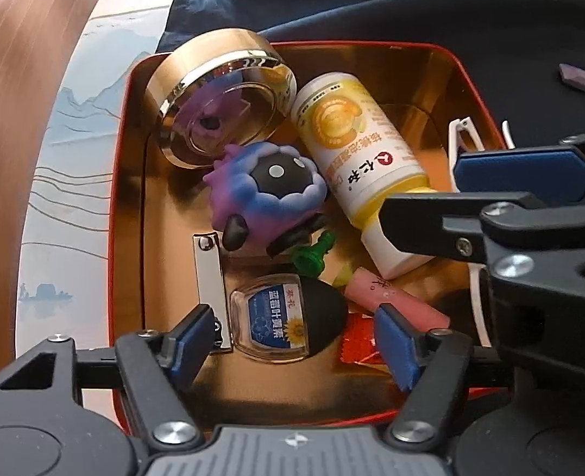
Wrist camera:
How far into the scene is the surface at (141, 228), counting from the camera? Estimated at 20.1 centimeters.
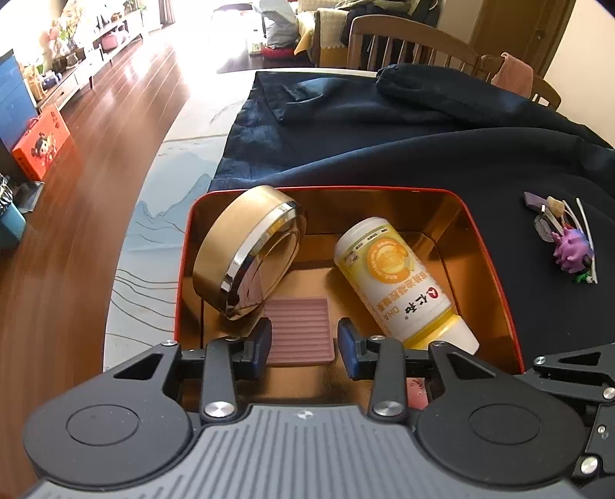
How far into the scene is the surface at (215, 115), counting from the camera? Estimated at 30.8 centimeters.
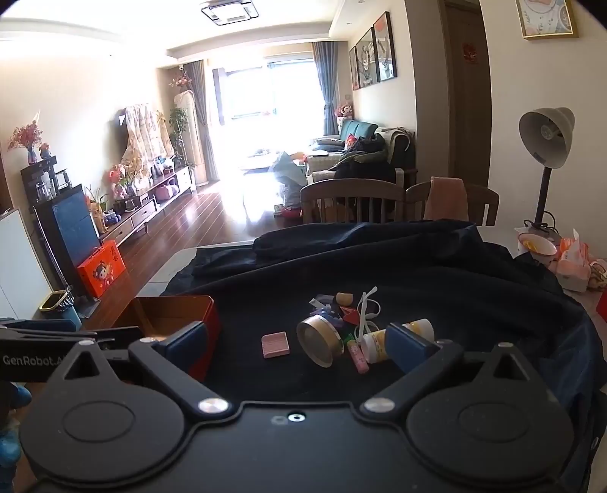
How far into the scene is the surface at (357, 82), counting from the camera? Estimated at 346.1 centimeters.
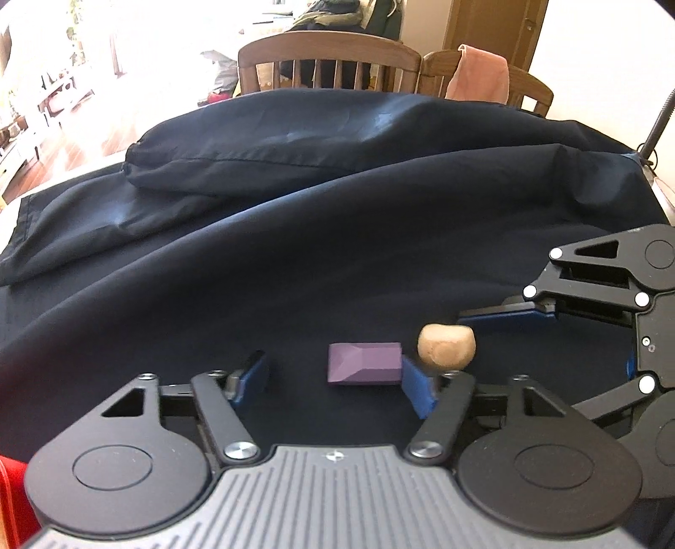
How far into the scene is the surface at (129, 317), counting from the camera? Estimated at 13.9 centimeters.
